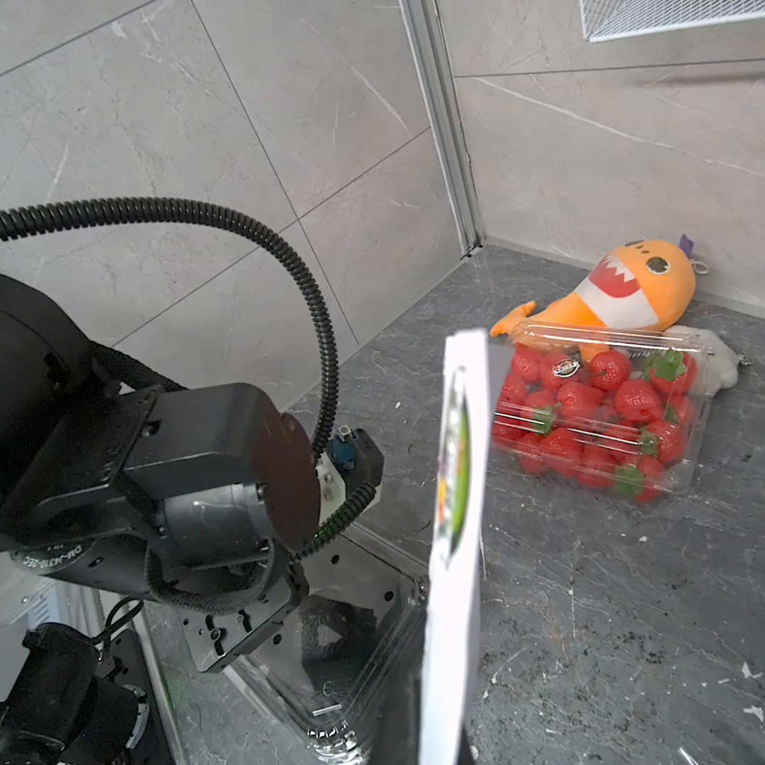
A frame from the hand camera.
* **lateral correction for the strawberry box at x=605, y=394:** right
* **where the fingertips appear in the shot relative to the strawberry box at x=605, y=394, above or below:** below
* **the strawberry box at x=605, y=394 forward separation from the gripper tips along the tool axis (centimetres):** 36
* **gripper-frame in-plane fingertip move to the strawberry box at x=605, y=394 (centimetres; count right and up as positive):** (17, -9)
